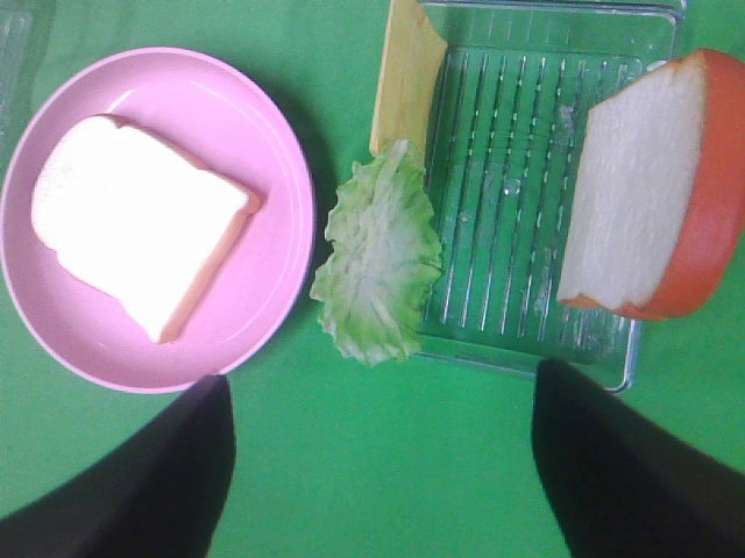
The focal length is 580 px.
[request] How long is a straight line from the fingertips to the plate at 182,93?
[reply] 31.6 centimetres away.
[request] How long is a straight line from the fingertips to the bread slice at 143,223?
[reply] 27.8 centimetres away.
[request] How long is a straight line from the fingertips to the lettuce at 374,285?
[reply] 16.6 centimetres away.
